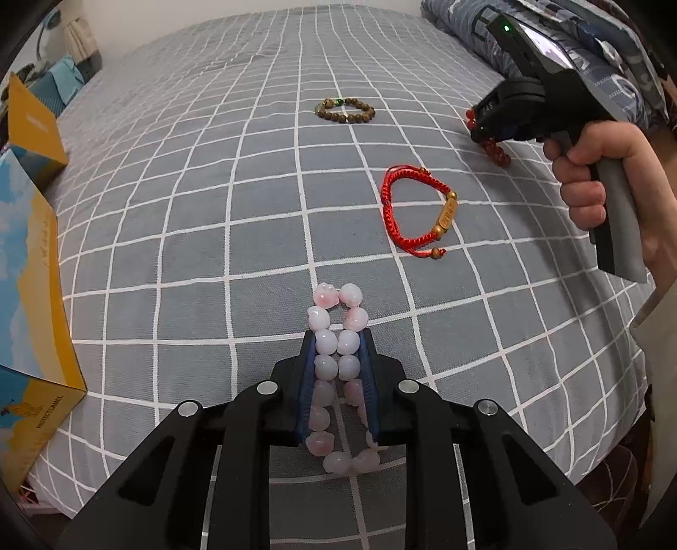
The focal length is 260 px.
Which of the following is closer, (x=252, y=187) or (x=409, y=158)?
(x=252, y=187)

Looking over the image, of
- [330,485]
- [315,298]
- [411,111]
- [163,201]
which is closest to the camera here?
[330,485]

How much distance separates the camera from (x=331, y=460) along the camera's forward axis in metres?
0.096

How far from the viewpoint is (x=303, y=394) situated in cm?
7.5

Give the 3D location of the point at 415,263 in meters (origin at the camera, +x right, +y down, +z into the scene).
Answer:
(0.046, -0.008, 0.148)

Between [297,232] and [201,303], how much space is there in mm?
70

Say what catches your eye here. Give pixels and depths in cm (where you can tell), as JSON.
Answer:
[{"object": "red cord bracelet", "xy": [417, 212]}, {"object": "pink bead bracelet", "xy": [336, 381]}, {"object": "grey checked bedspread", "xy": [190, 212], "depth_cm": 15.7}, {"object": "yellow box", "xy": [37, 127]}, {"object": "brown wooden bead bracelet", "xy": [344, 110]}]

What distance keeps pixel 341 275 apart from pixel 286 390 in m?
0.079

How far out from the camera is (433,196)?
172 millimetres

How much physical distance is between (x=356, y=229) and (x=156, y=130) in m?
0.284

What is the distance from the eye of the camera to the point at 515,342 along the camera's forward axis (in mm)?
128

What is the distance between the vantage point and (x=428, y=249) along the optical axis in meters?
0.152

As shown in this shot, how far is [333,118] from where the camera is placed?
0.216 meters

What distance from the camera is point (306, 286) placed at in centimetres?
13.9

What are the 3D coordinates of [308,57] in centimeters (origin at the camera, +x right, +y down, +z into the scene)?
(-5.5, -42.0, 36.0)

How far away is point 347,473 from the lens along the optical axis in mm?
94

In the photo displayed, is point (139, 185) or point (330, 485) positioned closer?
point (330, 485)

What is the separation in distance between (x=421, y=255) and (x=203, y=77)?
494 millimetres
